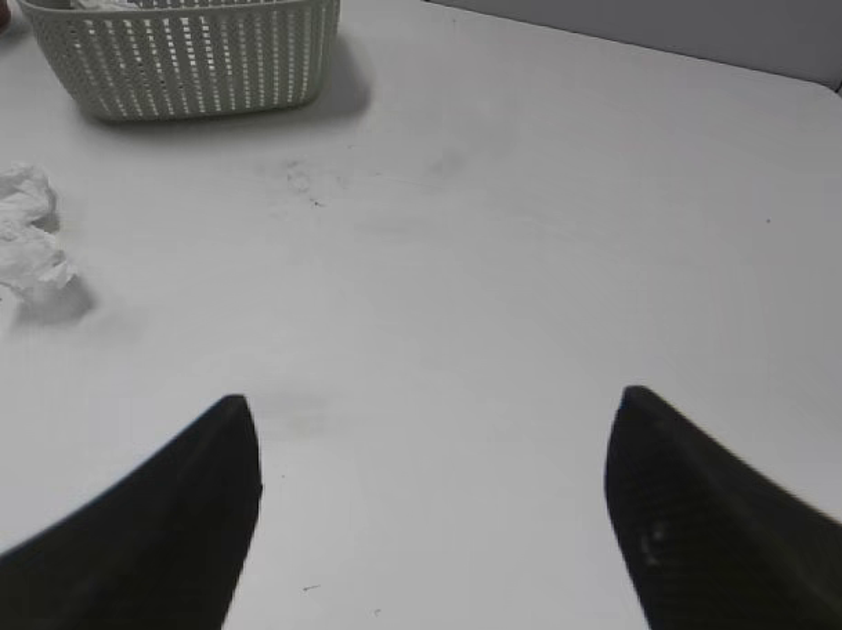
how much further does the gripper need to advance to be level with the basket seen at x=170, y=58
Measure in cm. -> 37.2
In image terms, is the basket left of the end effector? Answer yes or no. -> yes
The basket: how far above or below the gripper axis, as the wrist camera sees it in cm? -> up 3.6
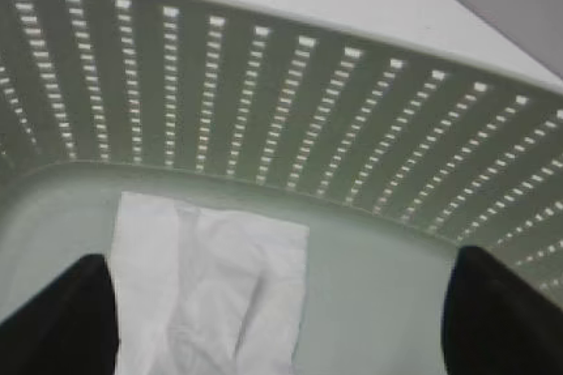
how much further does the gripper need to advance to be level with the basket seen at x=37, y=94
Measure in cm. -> 7.8
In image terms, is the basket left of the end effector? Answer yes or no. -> yes
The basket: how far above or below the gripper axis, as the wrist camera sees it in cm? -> up 1.8
